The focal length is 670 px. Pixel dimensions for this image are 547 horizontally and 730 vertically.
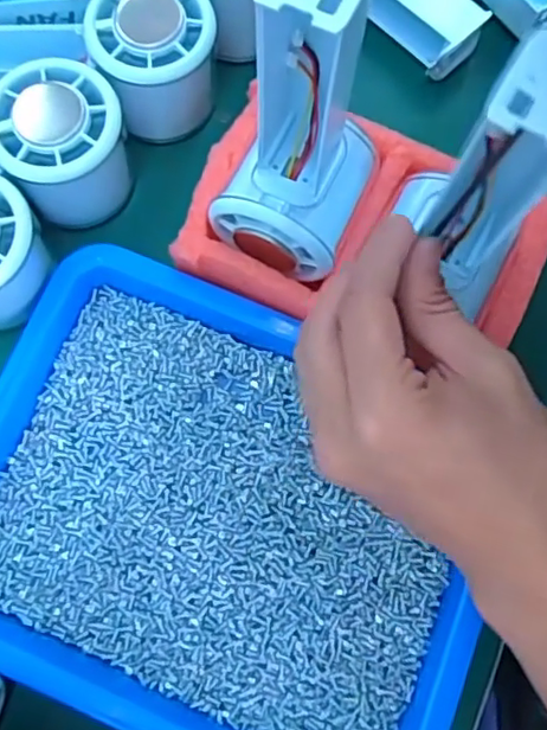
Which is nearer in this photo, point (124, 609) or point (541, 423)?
point (541, 423)

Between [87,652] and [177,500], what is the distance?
0.227 feet

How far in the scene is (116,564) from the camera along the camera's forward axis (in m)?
0.286

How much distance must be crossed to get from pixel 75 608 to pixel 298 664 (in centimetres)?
9.4

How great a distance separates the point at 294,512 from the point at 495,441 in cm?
11.0

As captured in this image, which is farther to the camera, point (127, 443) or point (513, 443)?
point (127, 443)

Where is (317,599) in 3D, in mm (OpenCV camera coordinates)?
(18, 95, 282)

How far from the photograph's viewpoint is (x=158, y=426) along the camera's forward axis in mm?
300

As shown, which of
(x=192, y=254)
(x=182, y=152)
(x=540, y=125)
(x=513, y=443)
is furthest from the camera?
(x=182, y=152)

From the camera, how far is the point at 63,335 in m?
0.299

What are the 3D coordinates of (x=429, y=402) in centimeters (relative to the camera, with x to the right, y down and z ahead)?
(4.5, 1.1, 20.1)

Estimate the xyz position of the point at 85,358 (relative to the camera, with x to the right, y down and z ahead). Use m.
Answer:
(-0.084, -0.003, 0.298)

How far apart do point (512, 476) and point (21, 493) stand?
0.651ft

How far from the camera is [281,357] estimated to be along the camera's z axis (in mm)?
304

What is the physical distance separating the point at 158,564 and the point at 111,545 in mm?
21

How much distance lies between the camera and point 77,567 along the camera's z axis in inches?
11.17

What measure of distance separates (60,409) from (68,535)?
5.4 cm

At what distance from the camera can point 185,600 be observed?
28.2 centimetres

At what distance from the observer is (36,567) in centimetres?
28.2

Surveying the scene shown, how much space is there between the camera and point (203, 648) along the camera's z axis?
278mm

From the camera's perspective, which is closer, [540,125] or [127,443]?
[540,125]

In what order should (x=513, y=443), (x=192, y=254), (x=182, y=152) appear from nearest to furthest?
(x=513, y=443) < (x=192, y=254) < (x=182, y=152)

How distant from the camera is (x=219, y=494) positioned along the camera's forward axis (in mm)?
293
